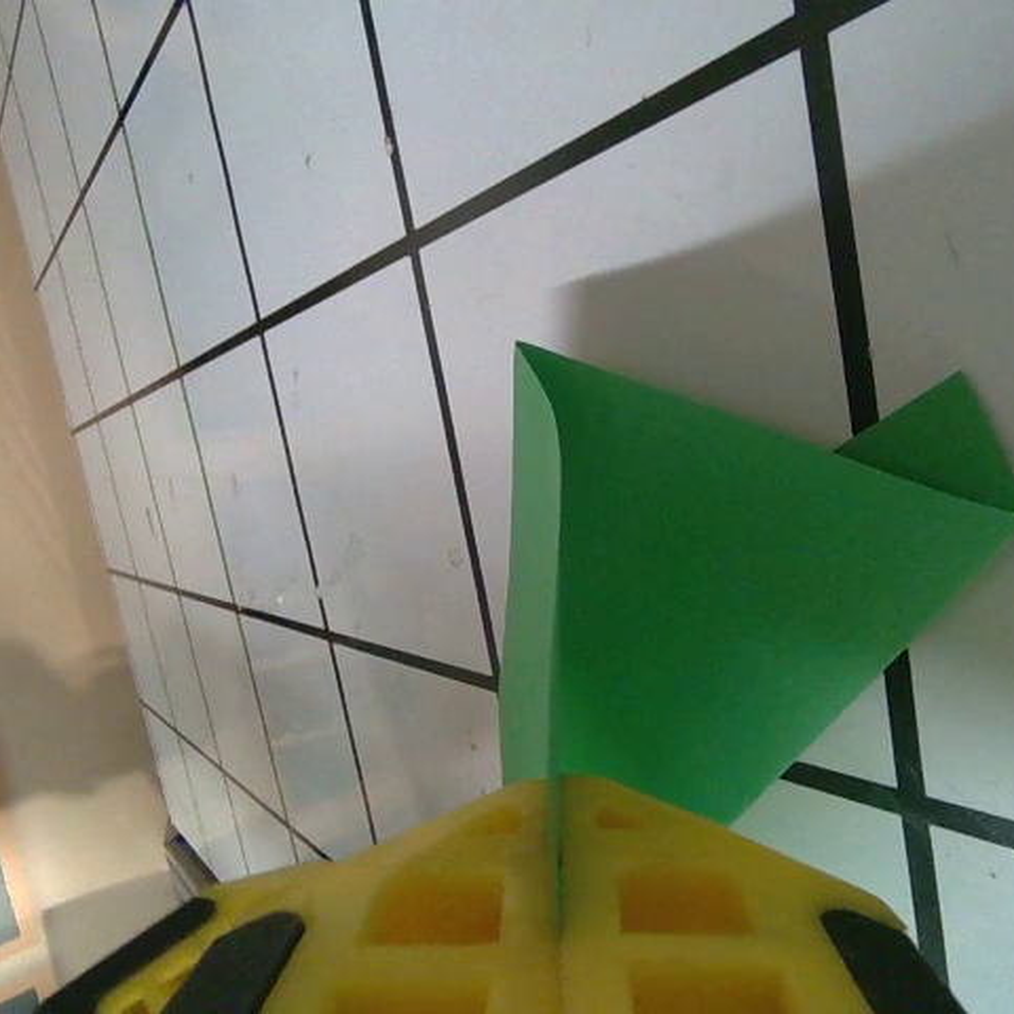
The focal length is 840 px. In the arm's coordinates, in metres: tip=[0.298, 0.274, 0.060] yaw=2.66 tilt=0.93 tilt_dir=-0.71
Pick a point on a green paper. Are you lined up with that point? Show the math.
Green paper: pixel (719, 575)
Going straight down, the gripper lands at: (756, 724)
Offset right in the picture ≈ -0.004 m
Offset up in the picture ≈ 0.021 m
Picture right, in the arm's axes = (cos(yaw), sin(yaw)) = (cos(2.66), sin(2.66)) = (-0.886, 0.463)
Picture up, in the arm's axes = (-sin(yaw), cos(yaw)) = (-0.463, -0.886)
Move = offset right * picture right + offset up * picture up = -0.004 * (-0.886, 0.463) + 0.021 * (-0.463, -0.886) = (-0.006, -0.020) m
Target = tip + move = (0.298, 0.274) + (-0.006, -0.020) = (0.292, 0.254) m
Distance to move = sqrt((-0.006)^2 + (-0.020)^2) = 0.021 m
Lined up (within 0.02 m)? 0.021 >= 0.02, so no
